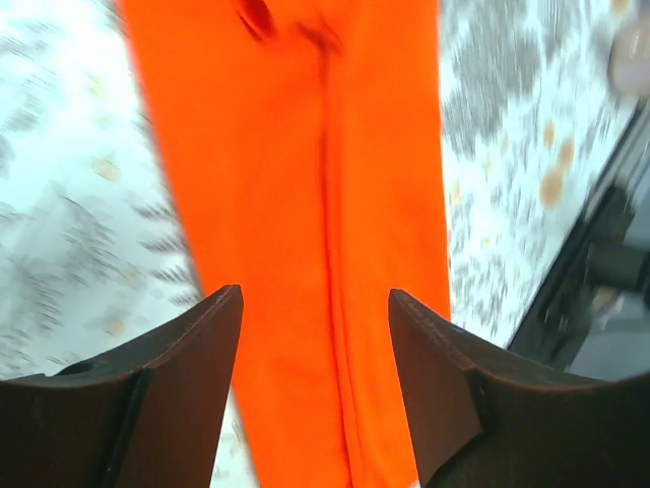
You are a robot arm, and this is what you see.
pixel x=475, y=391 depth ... 2.7 in
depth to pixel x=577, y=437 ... 1.9 in
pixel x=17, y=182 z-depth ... 7.6 in
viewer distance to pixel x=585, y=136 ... 16.7 in
